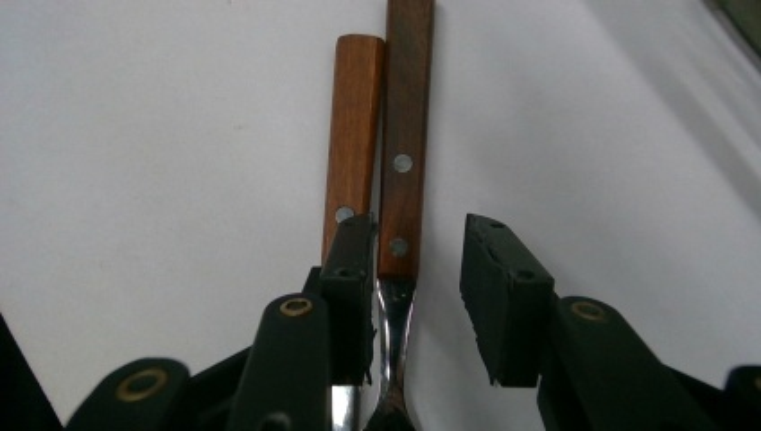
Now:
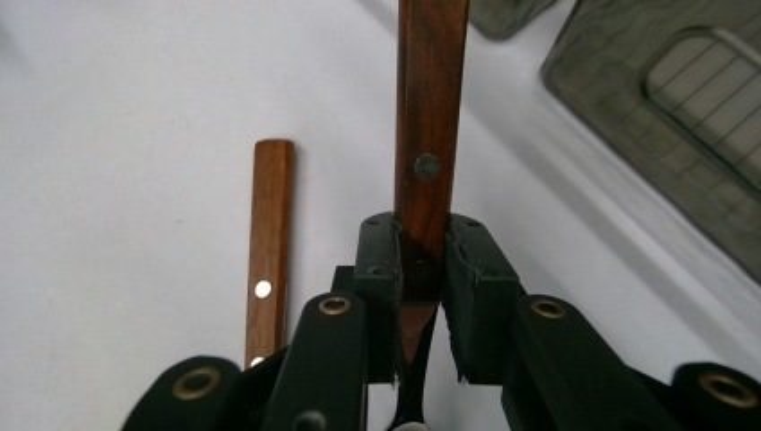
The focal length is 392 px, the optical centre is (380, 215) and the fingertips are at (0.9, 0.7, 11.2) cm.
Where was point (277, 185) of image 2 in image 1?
[364, 93]
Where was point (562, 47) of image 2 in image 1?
out of view
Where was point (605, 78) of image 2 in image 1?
out of view
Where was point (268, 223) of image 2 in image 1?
[353, 138]
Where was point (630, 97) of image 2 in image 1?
out of view
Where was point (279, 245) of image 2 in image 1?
[365, 166]
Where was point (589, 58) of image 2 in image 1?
out of view
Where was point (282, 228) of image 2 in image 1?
[369, 147]
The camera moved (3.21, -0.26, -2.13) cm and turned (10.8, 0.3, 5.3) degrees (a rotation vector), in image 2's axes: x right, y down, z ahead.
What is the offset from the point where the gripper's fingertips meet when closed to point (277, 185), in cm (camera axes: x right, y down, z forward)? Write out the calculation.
In image 1: (364, 93)
Lens distortion: small
Without the rotation = (364, 93) rotated by (-10.8, -0.3, -5.3) degrees = (355, 172)
Disparity in x = 355 − 277 = 78 px
Pixels from centre = 355 − 380 = -25 px
Depth = (focal length × move right − pixels from centre × move ahead) / disparity = (392 × 3.21 − (-25) × (-2.13)) / 78 = (1258.32 − 53.25) / 78 = 1205.07 / 78 = 15.4 cm
Right of the camera = (x − centre x) × depth / focal length = (277 − 380) × 15.4 / 392 = -4.0 cm
Down from the camera = (y − centre y) × depth / focal length = (185 − 215) × 15.4 / 392 = -1.2 cm
Offset = (right, down, depth) − fingertips = (-4.0, -1.2, 15.4) − (0.9, 0.7, 11.2) = (-4.9, -1.9, 4.2) cm
Between the fingers? no
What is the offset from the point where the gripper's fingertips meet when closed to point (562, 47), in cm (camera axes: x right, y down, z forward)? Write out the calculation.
In image 1: out of view, so can't triangulate
Depth ≈ 14.4 cm
Right of the camera = (x − centre x) × depth / focal length = (562 − 380) × 14.4 / 392 = 6.7 cm
Down from the camera = (y − centre y) × depth / focal length = (47 − 215) × 14.4 / 392 = -6.2 cm
Offset = (right, down, depth) − fingertips = (6.7, -6.2, 14.4) − (0.9, 0.7, 11.2) = (5.8, -6.9, 3.2) cm
Between the fingers? no
